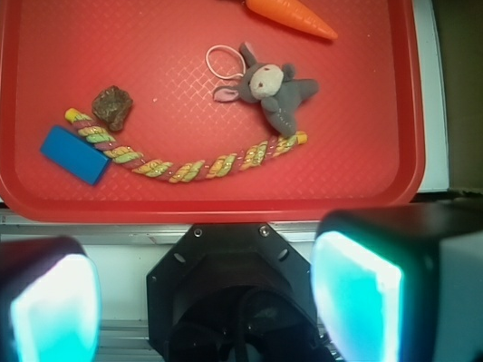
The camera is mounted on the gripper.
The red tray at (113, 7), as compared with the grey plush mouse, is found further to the left in the image.
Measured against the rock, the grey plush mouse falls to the right in the image.
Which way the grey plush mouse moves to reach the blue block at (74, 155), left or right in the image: left.
